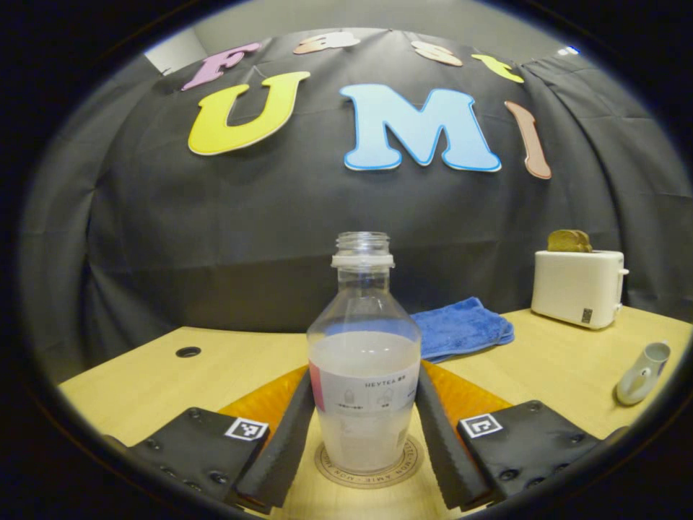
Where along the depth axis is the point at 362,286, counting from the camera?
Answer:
around 4.5 in
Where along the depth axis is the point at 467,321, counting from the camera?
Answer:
around 15.3 in
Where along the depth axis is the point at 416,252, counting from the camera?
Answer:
around 18.5 in
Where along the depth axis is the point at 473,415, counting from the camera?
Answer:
around 2.6 in
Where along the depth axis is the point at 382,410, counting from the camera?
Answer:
around 3.7 in
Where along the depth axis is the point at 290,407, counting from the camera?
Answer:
around 3.4 in
